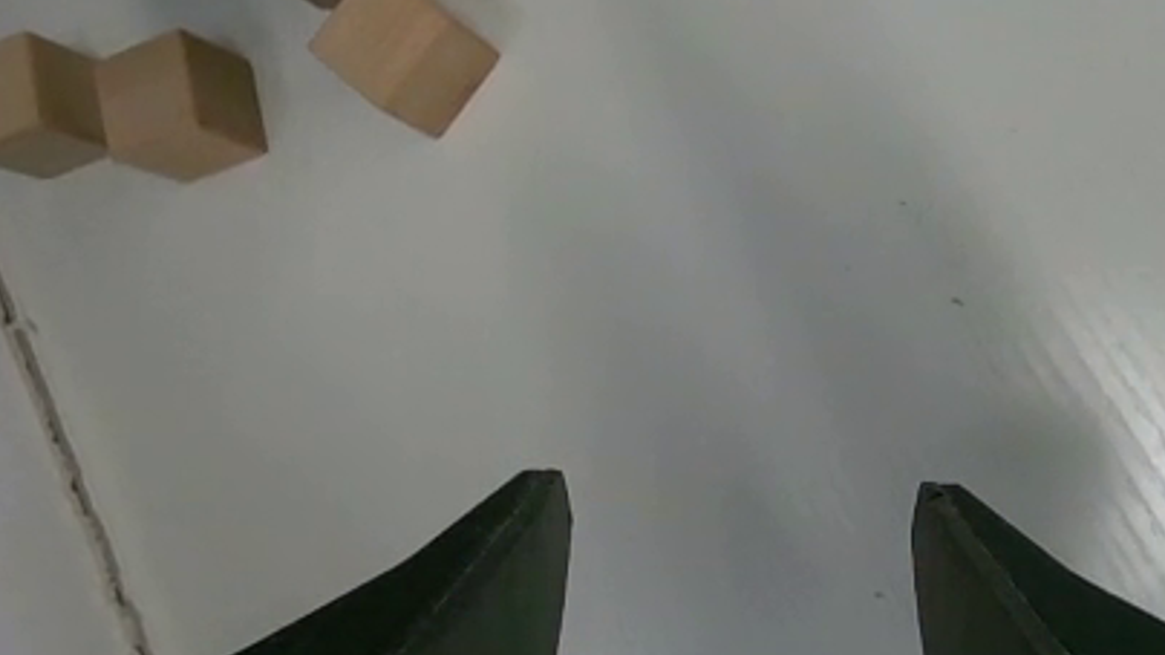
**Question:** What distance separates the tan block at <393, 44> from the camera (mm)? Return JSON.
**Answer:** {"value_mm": 287}

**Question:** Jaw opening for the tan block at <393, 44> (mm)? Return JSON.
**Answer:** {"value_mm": 39}

